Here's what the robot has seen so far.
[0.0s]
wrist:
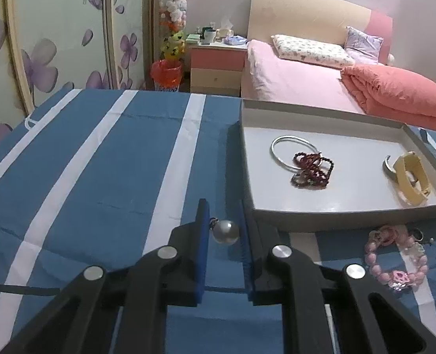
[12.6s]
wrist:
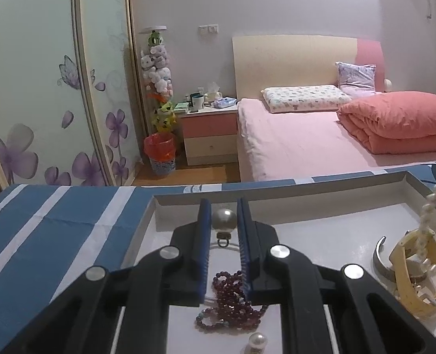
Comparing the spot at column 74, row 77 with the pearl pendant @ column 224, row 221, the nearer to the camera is the pearl pendant @ column 224, row 221.
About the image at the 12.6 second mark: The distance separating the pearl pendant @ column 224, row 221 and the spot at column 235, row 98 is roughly 81in.
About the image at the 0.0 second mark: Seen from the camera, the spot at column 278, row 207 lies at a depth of 10in.
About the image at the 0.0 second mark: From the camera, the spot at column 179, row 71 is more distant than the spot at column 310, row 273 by 67in.
